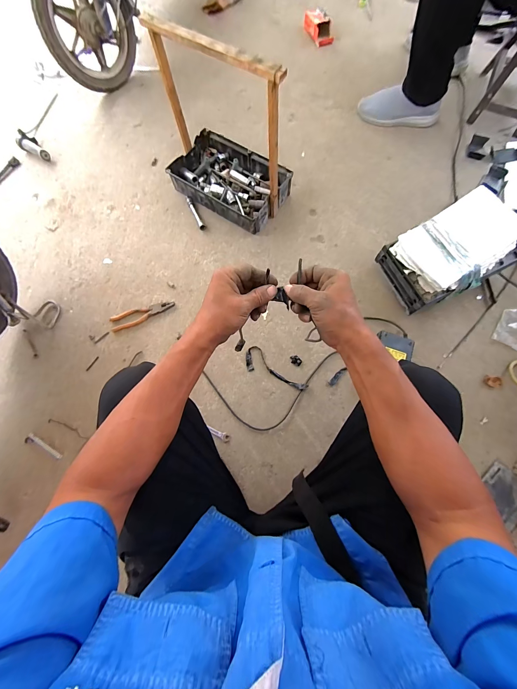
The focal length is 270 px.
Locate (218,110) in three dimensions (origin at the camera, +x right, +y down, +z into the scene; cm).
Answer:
(-14.3, -84.1, 96.0)

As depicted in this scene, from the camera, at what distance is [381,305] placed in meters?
0.748

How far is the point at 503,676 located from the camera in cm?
17.9

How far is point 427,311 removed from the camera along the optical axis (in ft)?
2.370

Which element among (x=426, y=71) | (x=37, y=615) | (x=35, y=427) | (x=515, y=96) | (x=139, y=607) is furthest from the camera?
(x=515, y=96)

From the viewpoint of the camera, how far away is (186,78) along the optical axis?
3.134 ft

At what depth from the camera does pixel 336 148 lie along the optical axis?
2.903 feet

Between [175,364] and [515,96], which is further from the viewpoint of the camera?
[515,96]

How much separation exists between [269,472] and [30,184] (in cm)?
119.4

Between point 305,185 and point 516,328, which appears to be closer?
point 516,328

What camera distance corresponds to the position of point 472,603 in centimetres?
21.8

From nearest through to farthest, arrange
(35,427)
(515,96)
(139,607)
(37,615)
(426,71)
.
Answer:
(37,615) < (139,607) < (35,427) < (426,71) < (515,96)

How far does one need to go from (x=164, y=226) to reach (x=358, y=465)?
2.773 feet

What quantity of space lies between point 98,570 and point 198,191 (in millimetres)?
890

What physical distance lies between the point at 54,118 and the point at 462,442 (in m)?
1.681

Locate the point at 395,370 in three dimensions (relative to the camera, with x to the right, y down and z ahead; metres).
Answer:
(0.169, 0.032, 0.328)

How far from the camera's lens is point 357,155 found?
0.870m

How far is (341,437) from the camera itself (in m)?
0.452

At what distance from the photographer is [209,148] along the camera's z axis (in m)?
0.880

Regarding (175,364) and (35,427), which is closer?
(175,364)

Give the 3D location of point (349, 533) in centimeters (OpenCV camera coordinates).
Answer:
(12.9, 26.6, 37.6)

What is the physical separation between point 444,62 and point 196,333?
1056mm

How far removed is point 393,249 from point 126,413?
2.306 feet
